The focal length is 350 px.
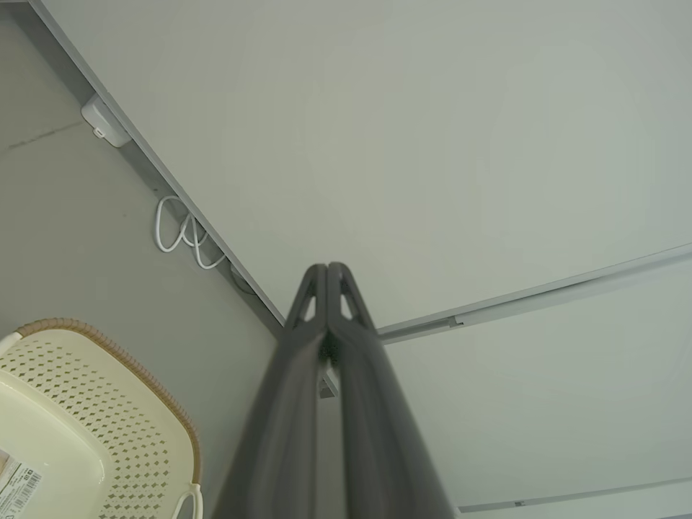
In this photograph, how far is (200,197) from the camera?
0.725 metres

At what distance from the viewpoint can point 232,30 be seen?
1.767ft

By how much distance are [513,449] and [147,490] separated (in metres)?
1.247

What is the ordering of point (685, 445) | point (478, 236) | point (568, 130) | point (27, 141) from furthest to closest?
point (685, 445) > point (478, 236) > point (568, 130) > point (27, 141)

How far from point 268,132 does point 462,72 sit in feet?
1.141

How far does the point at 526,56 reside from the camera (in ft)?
1.789

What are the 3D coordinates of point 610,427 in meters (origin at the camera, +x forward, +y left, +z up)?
(1.144, -0.860, -0.545)

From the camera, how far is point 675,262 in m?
0.745

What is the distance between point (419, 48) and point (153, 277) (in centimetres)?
63.0

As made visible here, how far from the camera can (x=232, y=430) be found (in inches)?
29.25

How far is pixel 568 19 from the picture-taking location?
51.1cm

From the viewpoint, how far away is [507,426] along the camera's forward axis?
3.865ft

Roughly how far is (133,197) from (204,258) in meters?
0.208

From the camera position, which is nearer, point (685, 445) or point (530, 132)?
point (530, 132)

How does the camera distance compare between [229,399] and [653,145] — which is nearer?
[653,145]

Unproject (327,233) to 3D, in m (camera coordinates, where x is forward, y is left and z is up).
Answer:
(0.764, 0.040, 0.058)

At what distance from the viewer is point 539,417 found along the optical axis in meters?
1.133

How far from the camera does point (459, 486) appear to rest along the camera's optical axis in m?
1.477

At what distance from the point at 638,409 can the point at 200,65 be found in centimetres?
148.3

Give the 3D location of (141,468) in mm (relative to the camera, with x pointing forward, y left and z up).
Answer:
(462, 274, -281)

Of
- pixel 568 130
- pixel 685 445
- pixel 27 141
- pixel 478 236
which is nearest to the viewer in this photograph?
pixel 27 141

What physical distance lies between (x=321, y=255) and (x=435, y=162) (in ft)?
1.032
